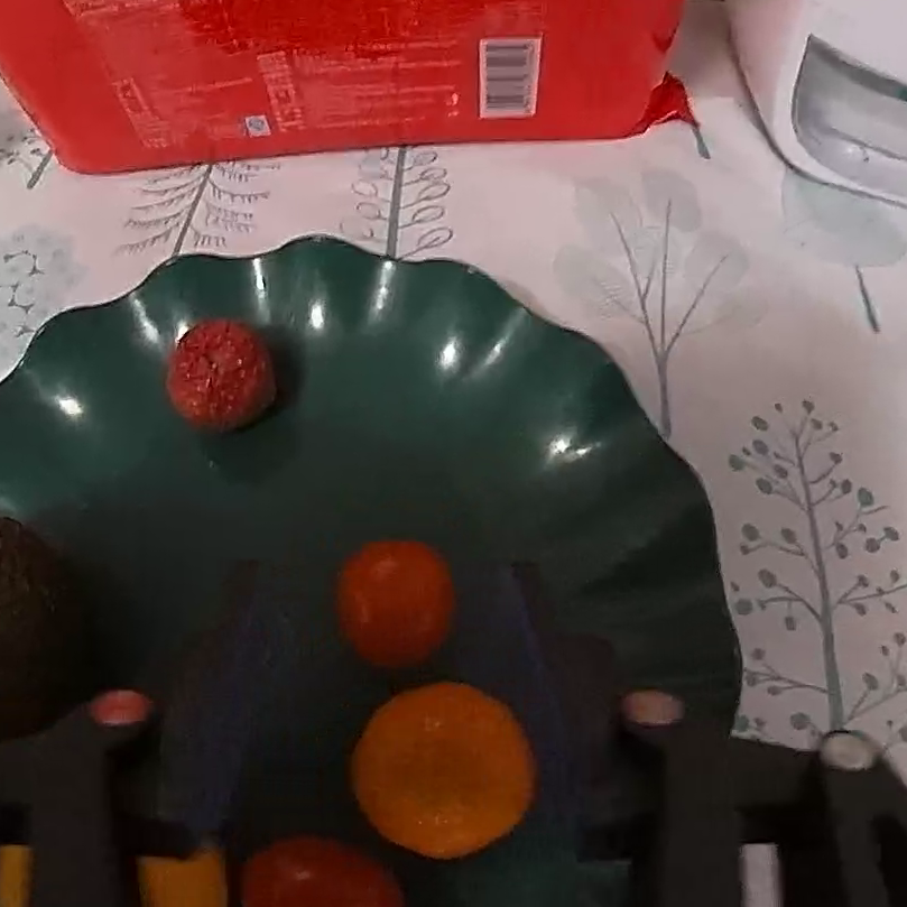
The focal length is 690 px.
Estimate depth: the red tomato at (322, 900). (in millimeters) 118mm.
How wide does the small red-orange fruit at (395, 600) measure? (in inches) 1.1in.
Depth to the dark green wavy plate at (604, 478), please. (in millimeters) 173mm.
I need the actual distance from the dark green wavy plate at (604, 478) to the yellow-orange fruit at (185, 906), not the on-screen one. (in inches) 5.7in.
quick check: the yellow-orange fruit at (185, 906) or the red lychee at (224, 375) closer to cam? The yellow-orange fruit.
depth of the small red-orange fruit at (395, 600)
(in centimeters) 14.9cm.
